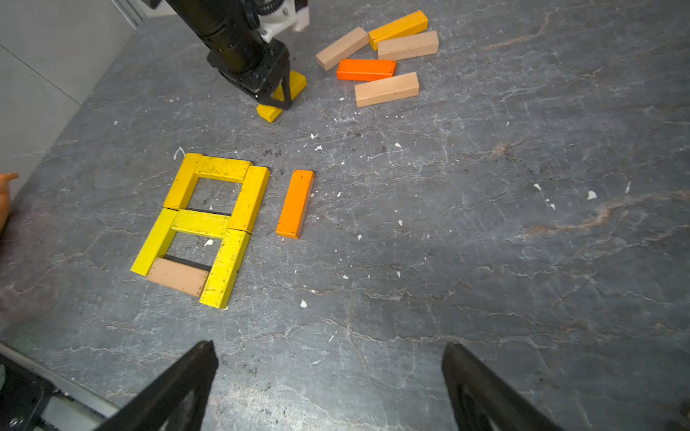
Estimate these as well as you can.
Operator: How far away along the pointing direction is the tan bottom bar from the gripper fingertips (cm)?
Robot: about 17.8 cm
Operator: Give the horizontal offset in the image from the fingertips to the tan bottom bar. Answer in cm.
Robot: left: 19.7 cm
Operator: What's the camera depth reading for the orange block (cm)?
Robot: about 31.0 cm
Operator: Do I correct left or right to get aligned with the orange block?
Robot: left
